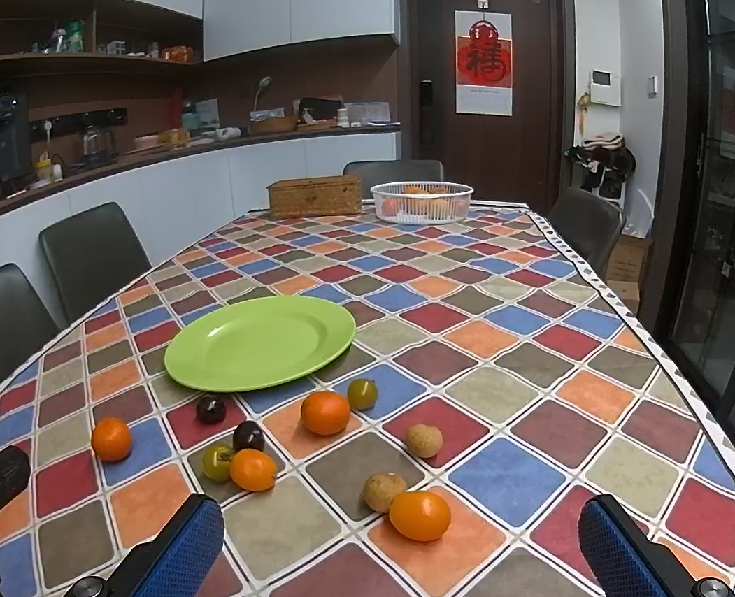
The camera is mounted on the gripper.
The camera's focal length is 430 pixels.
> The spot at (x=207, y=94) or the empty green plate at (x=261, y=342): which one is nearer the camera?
empty green plate at (x=261, y=342)
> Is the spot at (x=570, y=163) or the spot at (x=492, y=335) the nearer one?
spot at (x=492, y=335)
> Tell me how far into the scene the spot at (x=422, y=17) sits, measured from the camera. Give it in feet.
7.2
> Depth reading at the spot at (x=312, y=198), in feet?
3.8
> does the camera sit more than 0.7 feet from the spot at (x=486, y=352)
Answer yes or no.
yes
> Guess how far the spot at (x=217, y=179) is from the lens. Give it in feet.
6.8
